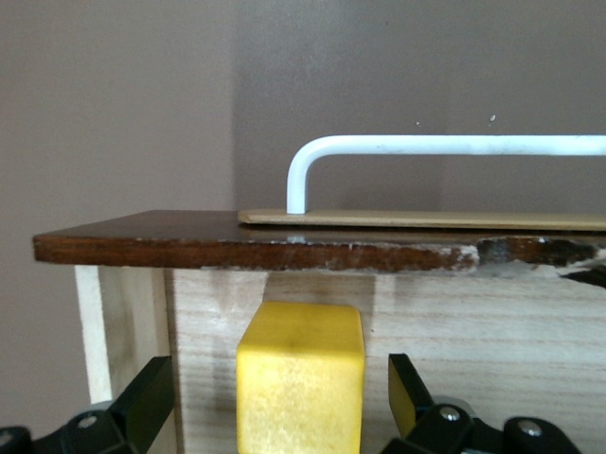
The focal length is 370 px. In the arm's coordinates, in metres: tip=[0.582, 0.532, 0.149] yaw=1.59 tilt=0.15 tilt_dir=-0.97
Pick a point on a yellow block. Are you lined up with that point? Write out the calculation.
Yellow block: at (300, 378)
Where the gripper would land: (281, 361)
Gap right in the image ≈ 0.012 m
Gap up in the image ≈ 0.008 m (measured parallel to the ground, though from here the point appears below the landing spot)
Image right, in the arm's axes = (cos(yaw), sin(yaw)) = (cos(1.59), sin(1.59)) = (-0.019, 1.000)
Image up, in the arm's axes = (-sin(yaw), cos(yaw)) = (-1.000, -0.019)
Move = gap right * image right + gap up * image up = 0.012 * (-0.019, 1.000) + 0.008 * (-1.000, -0.019) = (-0.008, 0.012) m
New position = tip + move = (0.582, 0.532) + (-0.008, 0.012) = (0.574, 0.544) m
Length of the move = sqrt((-0.008)^2 + 0.012^2) = 0.014 m
Lined up (within 0.02 m)? 0.014 < 0.02, so yes
